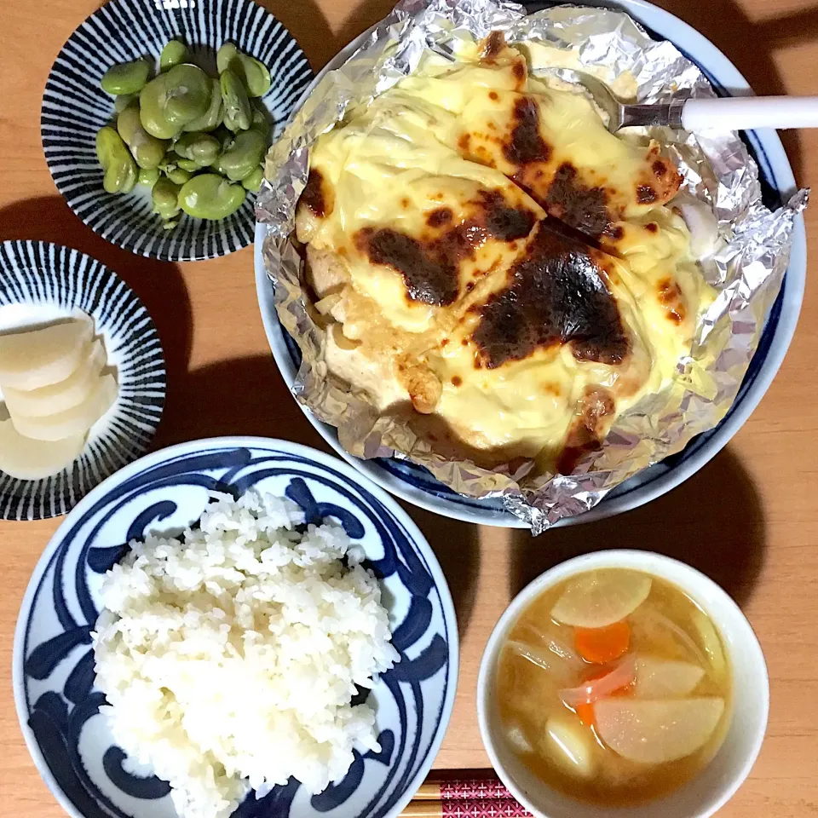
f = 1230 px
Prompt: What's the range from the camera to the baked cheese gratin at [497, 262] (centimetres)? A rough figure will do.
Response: 45

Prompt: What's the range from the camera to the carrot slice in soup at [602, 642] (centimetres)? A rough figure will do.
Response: 50

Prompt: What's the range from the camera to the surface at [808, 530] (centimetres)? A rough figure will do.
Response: 52

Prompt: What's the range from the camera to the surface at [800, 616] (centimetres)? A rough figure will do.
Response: 52

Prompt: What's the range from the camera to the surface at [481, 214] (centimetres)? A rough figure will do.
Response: 45

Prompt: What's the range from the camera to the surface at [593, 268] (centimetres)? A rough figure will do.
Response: 45

